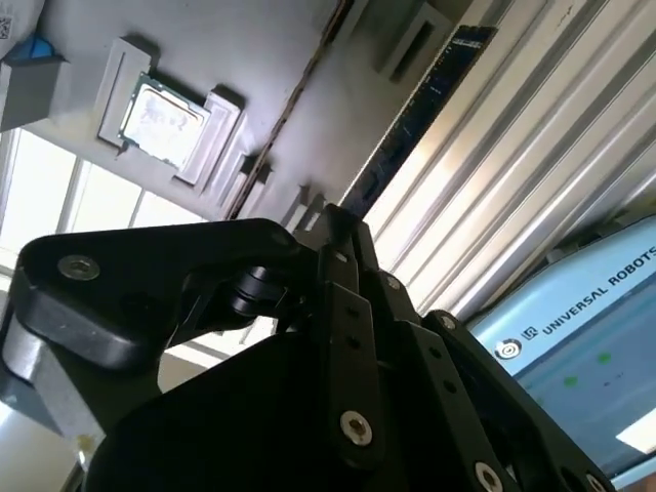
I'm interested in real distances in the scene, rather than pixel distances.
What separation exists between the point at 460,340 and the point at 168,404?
74 millimetres

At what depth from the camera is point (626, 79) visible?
8.51 inches

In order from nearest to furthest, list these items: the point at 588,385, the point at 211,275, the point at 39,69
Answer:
the point at 211,275 < the point at 39,69 < the point at 588,385

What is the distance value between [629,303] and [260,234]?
0.845 feet

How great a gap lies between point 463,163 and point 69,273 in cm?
21.7

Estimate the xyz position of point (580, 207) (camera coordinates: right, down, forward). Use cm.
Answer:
(16.0, -2.4, 25.3)

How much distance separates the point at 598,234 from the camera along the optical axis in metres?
0.26

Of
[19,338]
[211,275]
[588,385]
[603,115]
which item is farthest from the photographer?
[588,385]

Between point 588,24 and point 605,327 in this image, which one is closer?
point 588,24

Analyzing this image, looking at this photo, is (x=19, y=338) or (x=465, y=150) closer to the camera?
(x=19, y=338)

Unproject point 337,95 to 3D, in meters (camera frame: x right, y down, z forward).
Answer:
(0.005, -0.078, 0.211)

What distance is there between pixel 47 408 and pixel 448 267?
0.24 m

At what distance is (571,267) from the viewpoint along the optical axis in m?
0.24

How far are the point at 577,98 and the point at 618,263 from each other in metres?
0.10

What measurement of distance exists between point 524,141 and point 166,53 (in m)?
0.20

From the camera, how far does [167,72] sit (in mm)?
205

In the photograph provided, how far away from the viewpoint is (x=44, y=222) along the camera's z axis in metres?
0.26

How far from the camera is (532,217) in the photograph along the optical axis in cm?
25.7

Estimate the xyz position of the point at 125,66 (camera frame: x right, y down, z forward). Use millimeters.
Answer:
(-99, -88, 197)

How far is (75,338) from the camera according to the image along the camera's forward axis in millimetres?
66

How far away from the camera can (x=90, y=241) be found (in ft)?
0.26

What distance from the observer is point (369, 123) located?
8.62 inches
